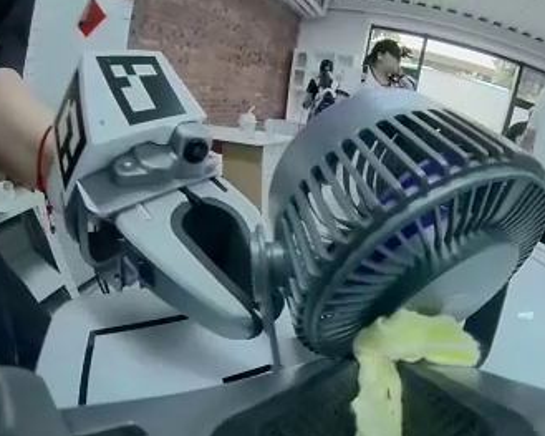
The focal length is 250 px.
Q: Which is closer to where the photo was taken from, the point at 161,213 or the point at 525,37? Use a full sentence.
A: Comparing the point at 161,213 and the point at 525,37, the smaller distance from the camera belongs to the point at 161,213.
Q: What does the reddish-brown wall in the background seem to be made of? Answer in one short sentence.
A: It seems to be made of bricks.
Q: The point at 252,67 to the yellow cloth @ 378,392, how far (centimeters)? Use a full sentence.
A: The yellow cloth @ 378,392 lies at a distance from the point at 252,67 of about 369.0cm.
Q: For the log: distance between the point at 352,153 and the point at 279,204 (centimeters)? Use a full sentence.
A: In the real scene, the point at 352,153 and the point at 279,204 are separated by 4.2cm, point to point.
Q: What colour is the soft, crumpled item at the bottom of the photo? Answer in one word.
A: Yellow
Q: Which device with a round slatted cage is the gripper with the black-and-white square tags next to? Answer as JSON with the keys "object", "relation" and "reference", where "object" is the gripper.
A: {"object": "gripper", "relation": "next to", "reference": "fan"}
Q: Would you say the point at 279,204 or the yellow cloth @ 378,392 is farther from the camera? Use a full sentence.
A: Given the point at 279,204 and the yellow cloth @ 378,392, the farther one from the lens is the point at 279,204.
